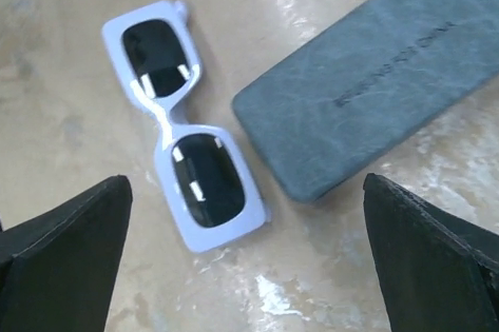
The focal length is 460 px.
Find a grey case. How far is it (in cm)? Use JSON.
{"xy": [477, 4], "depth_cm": 21.5}
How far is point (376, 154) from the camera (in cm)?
21.6
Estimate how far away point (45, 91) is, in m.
0.300
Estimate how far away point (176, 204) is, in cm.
23.9
